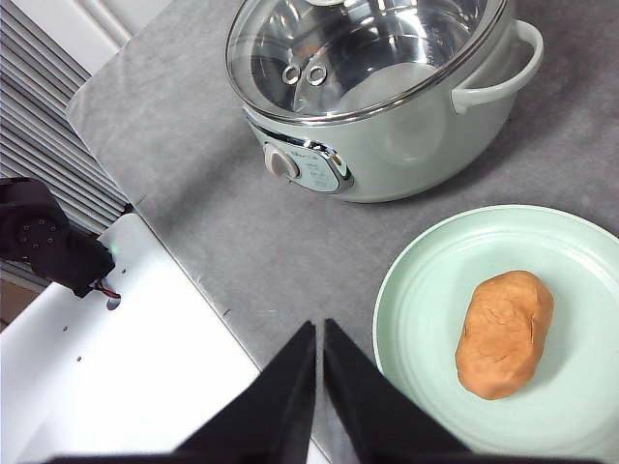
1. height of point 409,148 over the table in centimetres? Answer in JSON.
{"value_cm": 8.7}
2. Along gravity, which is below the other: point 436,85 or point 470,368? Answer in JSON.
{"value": "point 470,368"}
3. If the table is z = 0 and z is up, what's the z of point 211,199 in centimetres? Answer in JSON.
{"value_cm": 0.0}
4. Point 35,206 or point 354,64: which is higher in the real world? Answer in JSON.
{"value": "point 35,206"}
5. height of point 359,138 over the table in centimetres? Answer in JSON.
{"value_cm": 11.5}
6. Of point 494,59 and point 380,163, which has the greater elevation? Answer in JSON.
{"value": "point 494,59"}
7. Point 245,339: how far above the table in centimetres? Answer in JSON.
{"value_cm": 0.0}
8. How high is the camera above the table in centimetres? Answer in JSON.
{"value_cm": 36.4}
